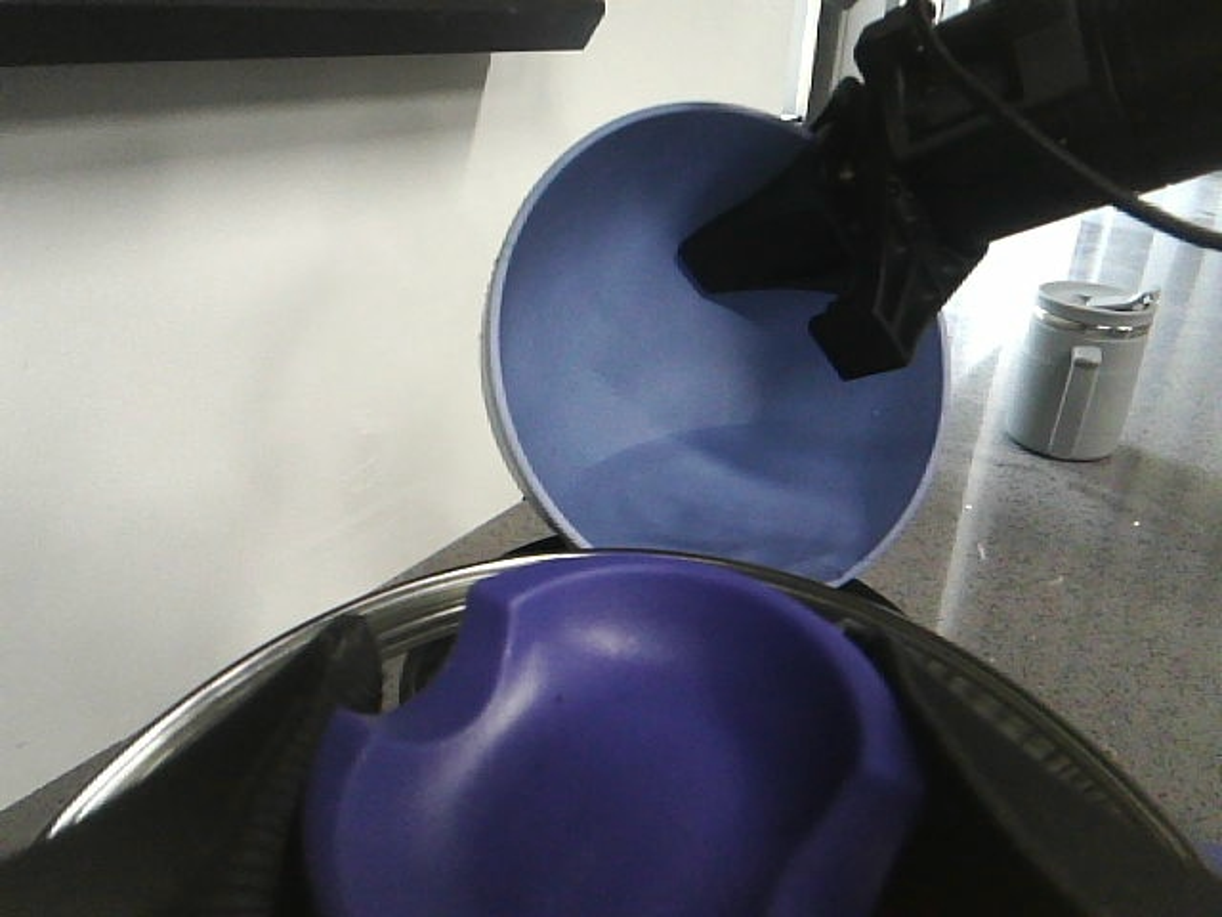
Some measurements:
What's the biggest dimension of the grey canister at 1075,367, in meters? 0.139 m
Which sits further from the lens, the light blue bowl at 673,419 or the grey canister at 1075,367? the grey canister
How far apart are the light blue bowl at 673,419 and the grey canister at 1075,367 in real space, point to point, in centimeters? 50.1 cm
